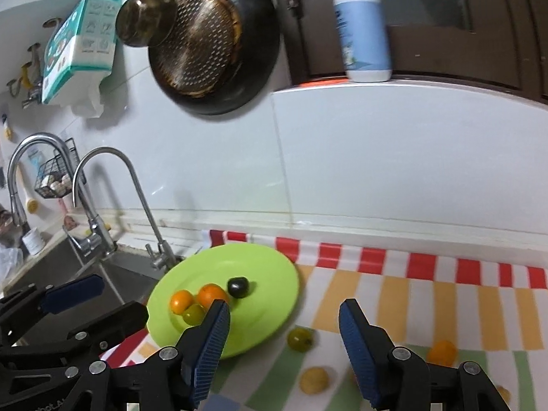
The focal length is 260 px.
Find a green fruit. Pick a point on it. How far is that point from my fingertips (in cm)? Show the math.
Where the fingertips would meet: at (286, 306), depth: about 12.9 cm
Green fruit: at (300, 338), depth: about 24.6 cm
Ahead = object depth - fingertip depth = 24.6 - 12.9 = 11.7 cm
Right of the fingertips: about 1.5 cm
Down from the fingertips: about 6.8 cm
Total distance = sqrt(ahead^2 + right^2 + down^2) = sqrt(11.7^2 + 1.5^2 + 6.8^2) = 13.6 cm
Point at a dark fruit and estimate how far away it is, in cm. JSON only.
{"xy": [238, 286], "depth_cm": 32.4}
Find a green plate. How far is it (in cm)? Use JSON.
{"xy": [258, 314], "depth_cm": 30.4}
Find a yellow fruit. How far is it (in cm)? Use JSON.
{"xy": [180, 301], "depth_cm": 31.2}
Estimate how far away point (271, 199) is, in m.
0.398
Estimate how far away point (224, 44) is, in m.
0.236
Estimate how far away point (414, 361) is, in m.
0.063
